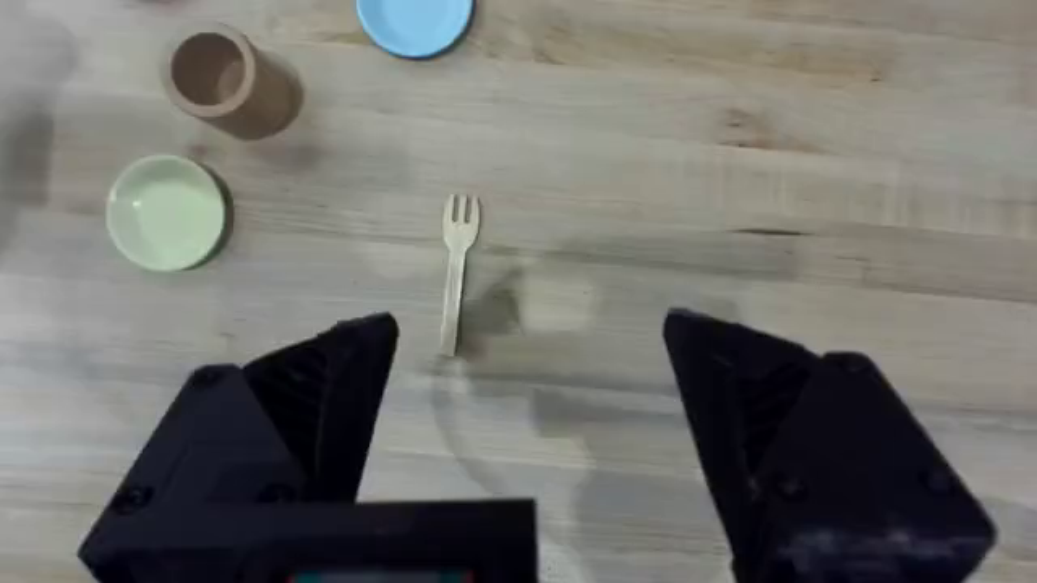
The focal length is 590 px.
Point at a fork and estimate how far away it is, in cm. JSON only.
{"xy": [462, 204], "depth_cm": 41.2}
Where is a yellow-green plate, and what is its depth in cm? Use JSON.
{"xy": [167, 204], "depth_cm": 41.0}
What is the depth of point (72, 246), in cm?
41.4
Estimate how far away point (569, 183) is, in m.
0.415
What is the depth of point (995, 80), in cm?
41.6
